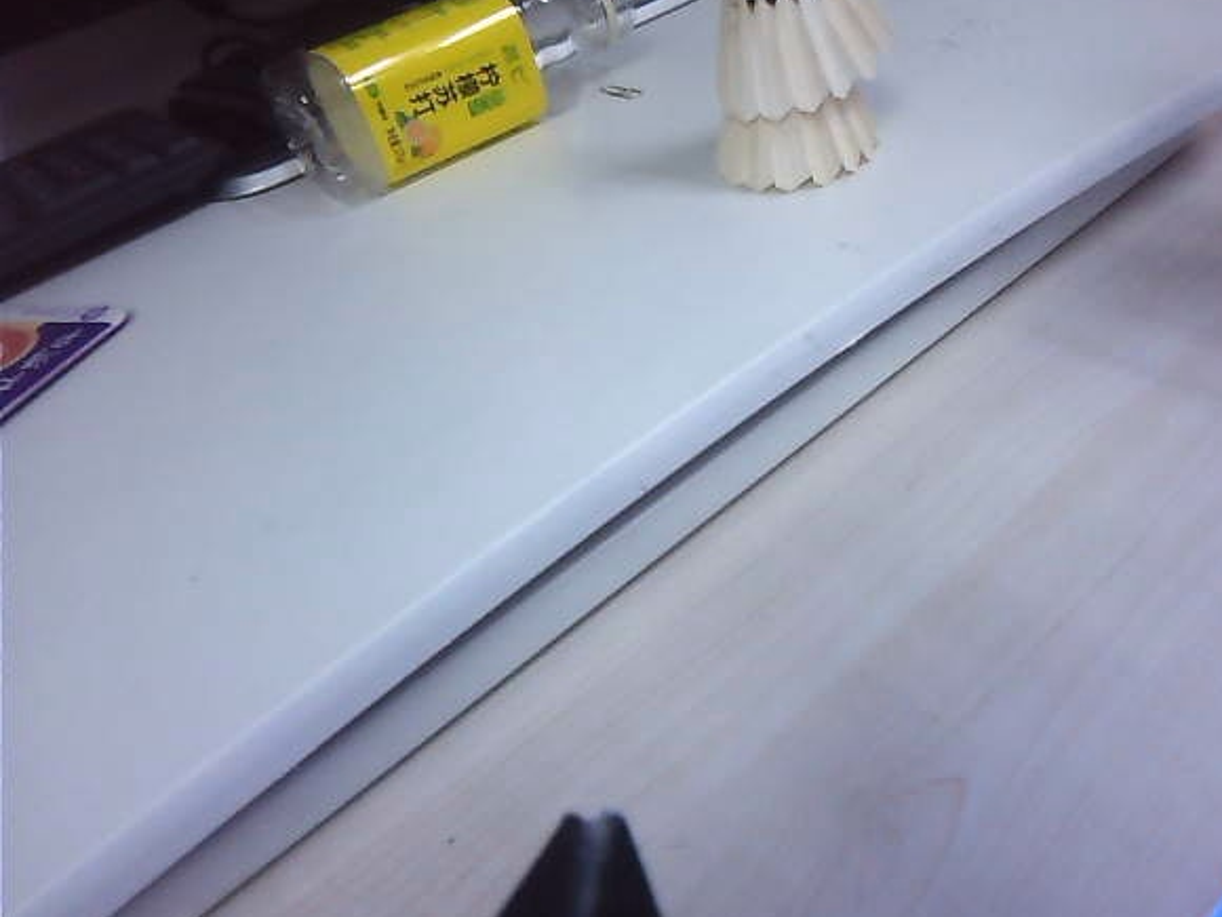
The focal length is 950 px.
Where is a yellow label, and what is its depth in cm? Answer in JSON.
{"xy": [443, 76], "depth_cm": 40.8}
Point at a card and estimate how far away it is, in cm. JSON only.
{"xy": [45, 342], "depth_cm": 36.0}
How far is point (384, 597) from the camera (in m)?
0.228
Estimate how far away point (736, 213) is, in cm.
34.6
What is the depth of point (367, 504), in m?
0.256
